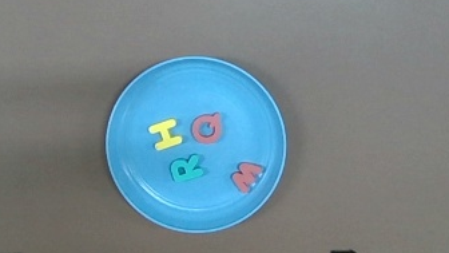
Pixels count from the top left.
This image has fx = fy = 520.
depth of the blue plate - 0.580 m
